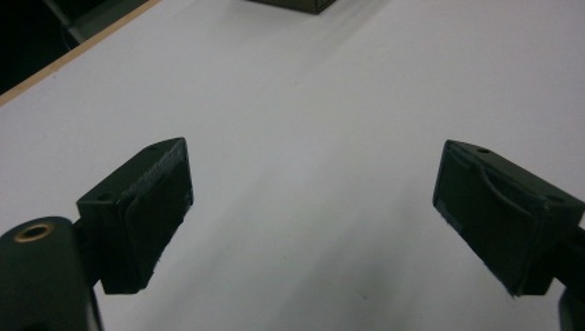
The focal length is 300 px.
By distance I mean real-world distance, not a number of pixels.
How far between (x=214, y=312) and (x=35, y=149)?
0.237m

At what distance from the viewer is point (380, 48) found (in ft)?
0.699

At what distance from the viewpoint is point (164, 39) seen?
1.052 feet

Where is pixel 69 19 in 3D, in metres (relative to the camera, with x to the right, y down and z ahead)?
(-0.957, -0.626, 1.275)

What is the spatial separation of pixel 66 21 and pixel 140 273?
164.9 centimetres

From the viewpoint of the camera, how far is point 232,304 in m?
0.132

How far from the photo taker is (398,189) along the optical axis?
0.144m

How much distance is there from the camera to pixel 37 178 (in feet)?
0.749

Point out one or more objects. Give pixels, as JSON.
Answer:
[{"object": "box", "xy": [304, 4]}]

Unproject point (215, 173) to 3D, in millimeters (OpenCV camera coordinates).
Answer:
(-47, 4, 183)

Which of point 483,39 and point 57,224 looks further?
point 483,39

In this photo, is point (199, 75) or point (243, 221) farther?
point (199, 75)

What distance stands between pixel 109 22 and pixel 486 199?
1.729 metres

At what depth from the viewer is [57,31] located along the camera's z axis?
1290mm

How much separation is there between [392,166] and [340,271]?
6.0cm

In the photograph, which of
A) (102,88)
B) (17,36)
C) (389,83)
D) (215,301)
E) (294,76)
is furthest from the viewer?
(17,36)

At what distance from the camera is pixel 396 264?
0.406 ft

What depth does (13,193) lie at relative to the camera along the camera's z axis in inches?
8.88
